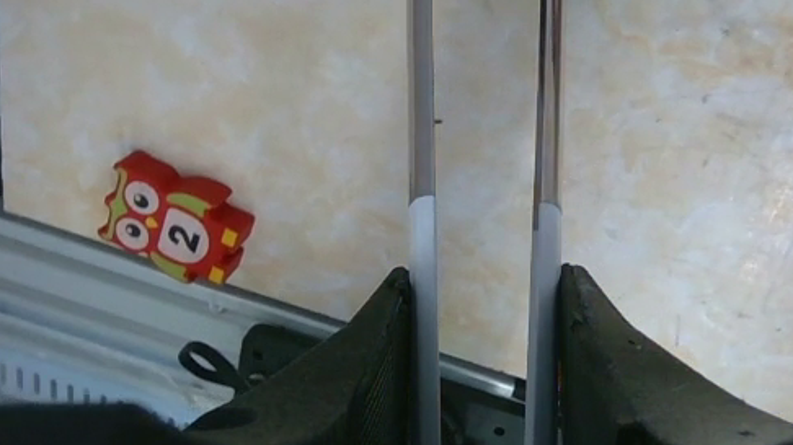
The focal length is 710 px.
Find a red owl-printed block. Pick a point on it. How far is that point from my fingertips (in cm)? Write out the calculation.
Where the fingertips would meet: at (489, 284), depth ≈ 14.9 cm
Red owl-printed block: at (173, 224), depth ≈ 35.0 cm
Forward = object depth - fingertip depth = 35.0 - 14.9 = 20.1 cm
Right of the fingertips ≈ -15.8 cm
Down from the fingertips ≈ -0.3 cm
Total distance = √(forward² + right² + down²) = √(20.1² + (-15.8)² + (-0.3)²) = 25.6 cm
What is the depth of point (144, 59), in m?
0.335
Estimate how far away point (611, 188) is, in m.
0.331
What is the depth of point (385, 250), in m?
0.362
